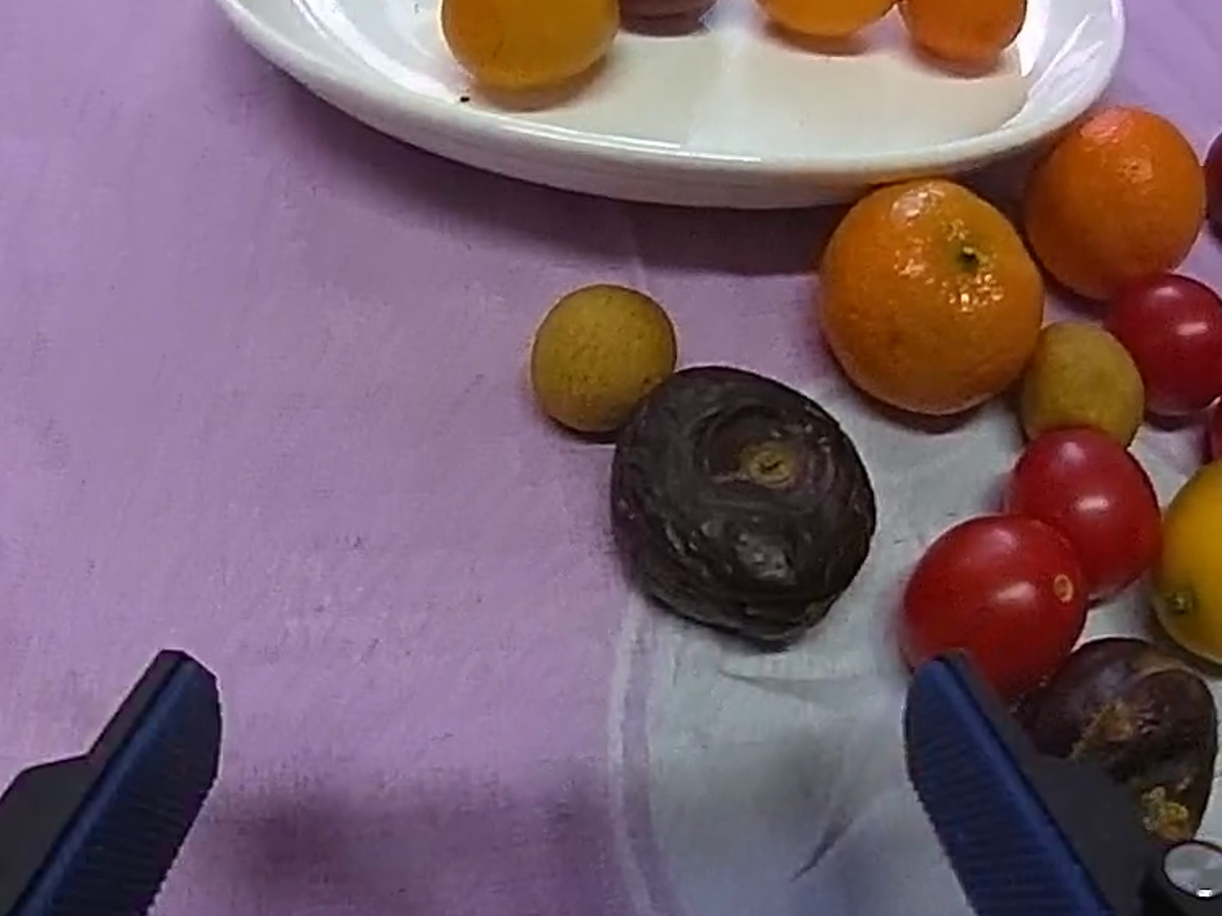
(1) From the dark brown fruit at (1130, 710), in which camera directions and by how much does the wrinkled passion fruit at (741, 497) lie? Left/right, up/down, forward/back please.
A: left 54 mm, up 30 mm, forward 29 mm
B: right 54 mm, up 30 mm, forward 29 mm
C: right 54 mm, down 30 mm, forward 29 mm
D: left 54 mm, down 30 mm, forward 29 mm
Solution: A
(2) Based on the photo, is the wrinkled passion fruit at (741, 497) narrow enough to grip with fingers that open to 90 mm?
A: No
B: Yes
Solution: B
